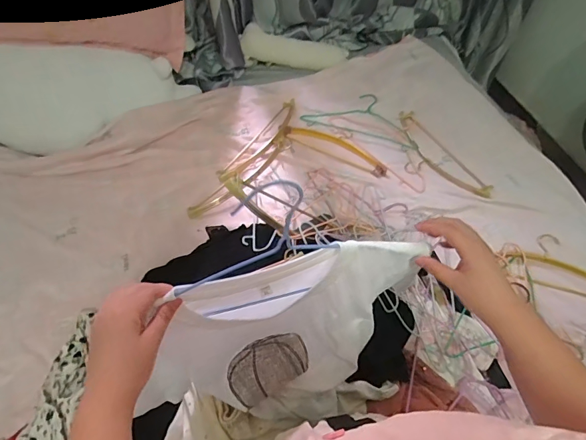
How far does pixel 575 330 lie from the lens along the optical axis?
0.873m

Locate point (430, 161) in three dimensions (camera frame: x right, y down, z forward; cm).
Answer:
(39.1, -16.6, 112.2)

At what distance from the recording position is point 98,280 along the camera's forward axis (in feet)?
3.175

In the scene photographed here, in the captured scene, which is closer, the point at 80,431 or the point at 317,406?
the point at 80,431

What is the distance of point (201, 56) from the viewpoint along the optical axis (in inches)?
53.03

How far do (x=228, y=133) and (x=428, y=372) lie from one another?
0.847 metres

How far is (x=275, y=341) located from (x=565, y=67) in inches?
60.20

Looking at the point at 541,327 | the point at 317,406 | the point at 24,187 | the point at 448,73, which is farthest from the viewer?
the point at 448,73

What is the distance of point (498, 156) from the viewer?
1108mm

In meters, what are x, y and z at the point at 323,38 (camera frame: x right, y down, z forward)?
(0.107, -0.641, 1.390)

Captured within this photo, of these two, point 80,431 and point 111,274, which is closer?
point 80,431

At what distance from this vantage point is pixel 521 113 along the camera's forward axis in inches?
66.05

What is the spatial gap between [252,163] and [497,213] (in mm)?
691

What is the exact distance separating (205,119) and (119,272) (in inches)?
20.99

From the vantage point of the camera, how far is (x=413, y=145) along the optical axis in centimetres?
116.5

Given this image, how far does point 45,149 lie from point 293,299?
1.009 m

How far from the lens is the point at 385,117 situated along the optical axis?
1.227 metres

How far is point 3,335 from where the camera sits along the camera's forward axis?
88.3 centimetres

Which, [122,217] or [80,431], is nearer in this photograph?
[80,431]

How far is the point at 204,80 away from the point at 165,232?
23.12 inches

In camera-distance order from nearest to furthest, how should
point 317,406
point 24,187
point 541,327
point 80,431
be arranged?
1. point 80,431
2. point 541,327
3. point 317,406
4. point 24,187

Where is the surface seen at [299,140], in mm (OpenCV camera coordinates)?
(19, -242, 1200)

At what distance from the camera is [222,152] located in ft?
3.855
